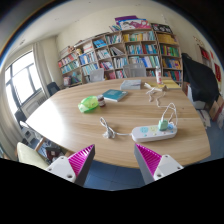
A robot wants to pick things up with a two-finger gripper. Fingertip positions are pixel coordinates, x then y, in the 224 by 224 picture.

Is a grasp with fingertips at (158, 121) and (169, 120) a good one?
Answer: Yes

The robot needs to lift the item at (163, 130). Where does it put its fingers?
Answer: [[157, 123], [166, 116]]

